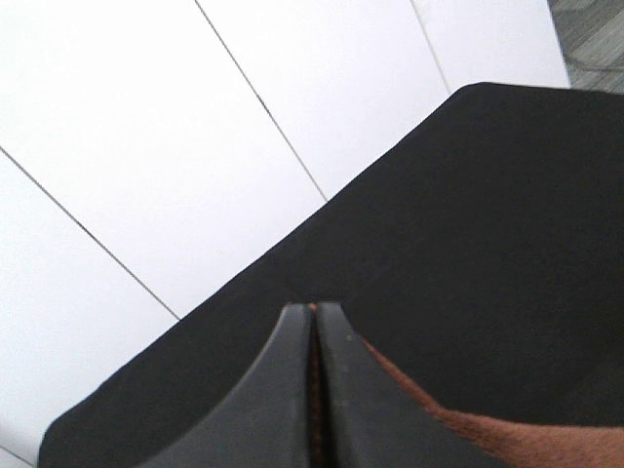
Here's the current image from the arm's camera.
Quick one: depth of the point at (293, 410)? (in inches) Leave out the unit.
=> 2.9
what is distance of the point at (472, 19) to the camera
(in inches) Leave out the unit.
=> 44.6
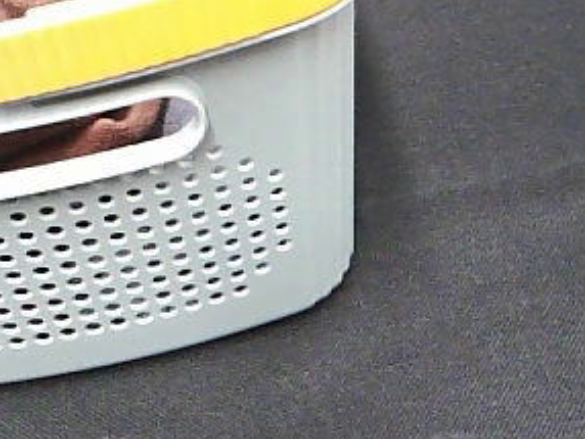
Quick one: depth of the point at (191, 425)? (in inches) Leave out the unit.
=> 16.3
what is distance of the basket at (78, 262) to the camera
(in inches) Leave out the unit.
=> 14.6
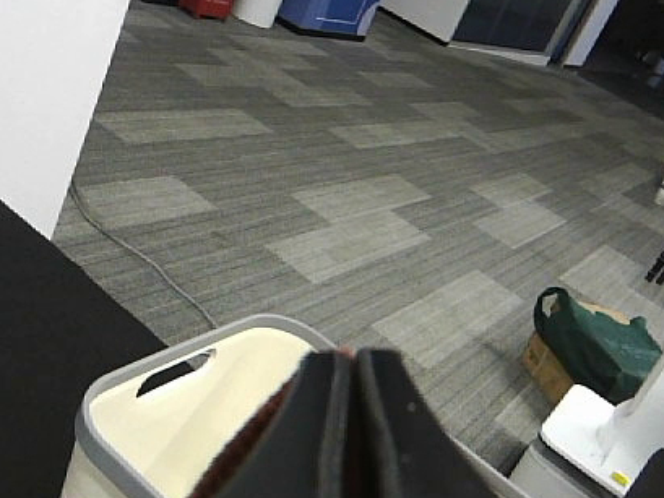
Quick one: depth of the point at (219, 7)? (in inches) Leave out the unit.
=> 201.1
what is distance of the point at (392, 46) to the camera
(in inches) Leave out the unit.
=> 258.6
